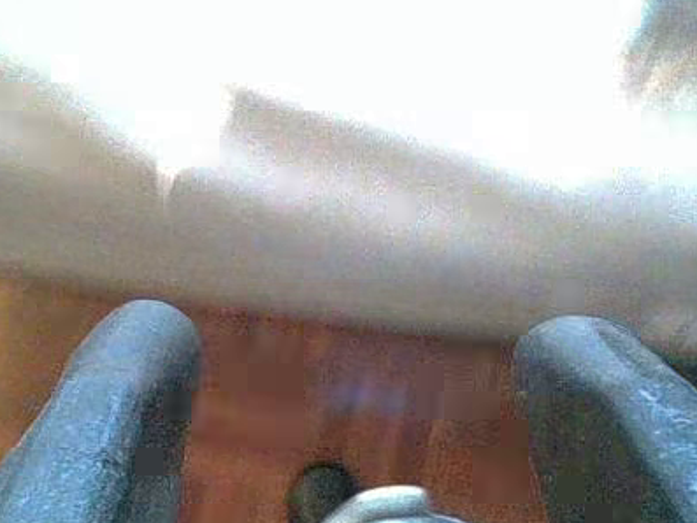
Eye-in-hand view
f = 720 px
What's the range from the camera to the point at column 4, row 295? Report lengths in inches. Roughly is fine.
Answer: About 24in.
What's the range from the camera to the point at column 557, row 409? Report lengths in inches. Roughly is fine.
Answer: About 4in.
What's the range from the camera to the point at column 646, row 246? Report lengths in inches. Roughly is fine.
Answer: About 9in.
What's the range from the camera to the point at column 9, row 32? Report lengths in inches. Roughly is fine.
Answer: About 8in.
What's the range from the camera to the point at column 352, row 55? Report lengths in inches. Roughly is fine.
Answer: About 8in.
What's the range from the camera to the point at column 262, row 162? Report lengths in inches. Roughly is fine.
Answer: About 9in.
I'd like the distance from the camera to the point at column 13, row 50. Report lengths in inches. Roughly is fine.
Answer: About 8in.
